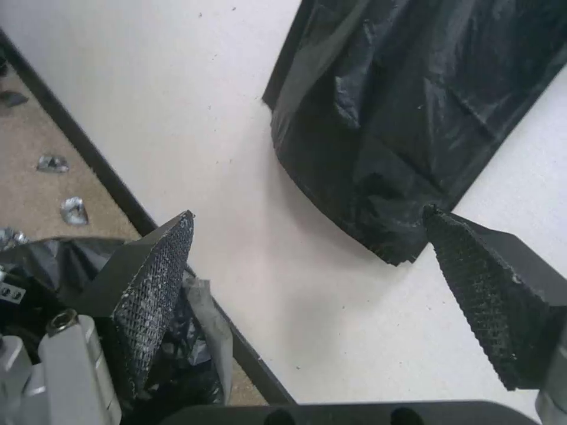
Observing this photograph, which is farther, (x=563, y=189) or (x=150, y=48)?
(x=150, y=48)

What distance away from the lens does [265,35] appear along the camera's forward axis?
18.16 inches

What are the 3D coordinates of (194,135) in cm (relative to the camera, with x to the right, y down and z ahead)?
(-18.4, -12.0, 58.7)

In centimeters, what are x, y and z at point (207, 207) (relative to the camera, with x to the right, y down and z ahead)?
(-16.5, -1.0, 61.8)

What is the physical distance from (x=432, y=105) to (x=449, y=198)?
0.09 metres

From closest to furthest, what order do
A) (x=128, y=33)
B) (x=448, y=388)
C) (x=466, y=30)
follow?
(x=466, y=30) < (x=448, y=388) < (x=128, y=33)

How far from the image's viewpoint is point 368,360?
1.644ft

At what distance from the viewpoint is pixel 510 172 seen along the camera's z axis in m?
0.34

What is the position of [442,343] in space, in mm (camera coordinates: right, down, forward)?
(242, 148, 431)

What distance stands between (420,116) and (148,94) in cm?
55.7

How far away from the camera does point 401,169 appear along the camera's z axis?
1.106ft

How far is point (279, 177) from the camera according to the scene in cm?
51.4

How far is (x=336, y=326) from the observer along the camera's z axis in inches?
20.45

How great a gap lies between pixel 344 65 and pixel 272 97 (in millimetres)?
176

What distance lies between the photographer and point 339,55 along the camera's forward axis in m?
0.33

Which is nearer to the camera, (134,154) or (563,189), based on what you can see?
(563,189)

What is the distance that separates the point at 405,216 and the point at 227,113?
34.3 centimetres

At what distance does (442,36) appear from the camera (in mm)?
291

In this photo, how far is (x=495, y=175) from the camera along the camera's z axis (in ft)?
1.14

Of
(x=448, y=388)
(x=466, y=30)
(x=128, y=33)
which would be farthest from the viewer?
(x=128, y=33)

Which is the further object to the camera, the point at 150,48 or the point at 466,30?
the point at 150,48

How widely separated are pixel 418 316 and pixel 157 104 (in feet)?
1.94

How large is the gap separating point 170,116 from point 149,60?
99 mm
